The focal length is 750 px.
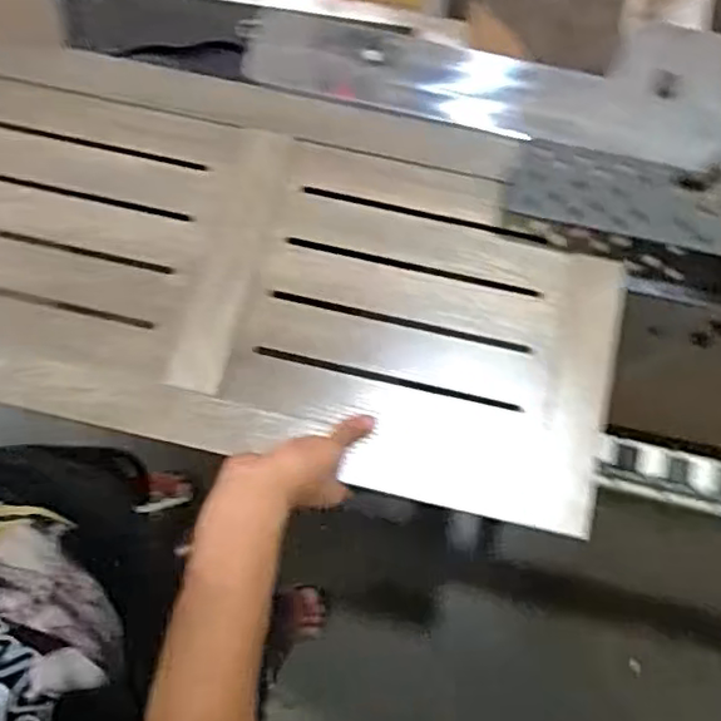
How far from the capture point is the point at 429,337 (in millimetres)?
715

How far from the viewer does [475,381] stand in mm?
708

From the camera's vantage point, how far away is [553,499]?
67.6 cm

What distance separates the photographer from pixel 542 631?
158.5cm

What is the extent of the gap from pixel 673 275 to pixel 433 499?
0.34 metres

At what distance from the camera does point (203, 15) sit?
0.90 metres

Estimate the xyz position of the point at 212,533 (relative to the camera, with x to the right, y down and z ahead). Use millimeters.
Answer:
(-112, 132, 579)

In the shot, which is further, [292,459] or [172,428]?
[172,428]

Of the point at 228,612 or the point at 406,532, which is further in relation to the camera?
the point at 406,532

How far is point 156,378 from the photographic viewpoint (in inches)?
27.60

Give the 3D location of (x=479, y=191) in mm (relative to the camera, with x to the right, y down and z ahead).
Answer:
(121, -172, 755)

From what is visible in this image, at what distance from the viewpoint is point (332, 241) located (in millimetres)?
751

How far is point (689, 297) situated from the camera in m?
0.75

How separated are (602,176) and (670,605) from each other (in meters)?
1.15

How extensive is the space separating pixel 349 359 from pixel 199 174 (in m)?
0.24

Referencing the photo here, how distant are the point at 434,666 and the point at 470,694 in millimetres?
91

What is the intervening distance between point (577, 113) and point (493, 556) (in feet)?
3.63

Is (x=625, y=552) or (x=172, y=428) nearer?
(x=172, y=428)

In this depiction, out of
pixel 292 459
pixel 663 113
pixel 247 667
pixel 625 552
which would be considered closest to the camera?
pixel 247 667

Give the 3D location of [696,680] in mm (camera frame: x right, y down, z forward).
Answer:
(663, 630, 1470)

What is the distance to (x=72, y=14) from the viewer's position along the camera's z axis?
90.8cm

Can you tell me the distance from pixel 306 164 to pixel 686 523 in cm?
124.4

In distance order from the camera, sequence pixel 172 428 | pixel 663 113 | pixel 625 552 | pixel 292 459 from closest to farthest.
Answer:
pixel 292 459 < pixel 172 428 < pixel 663 113 < pixel 625 552
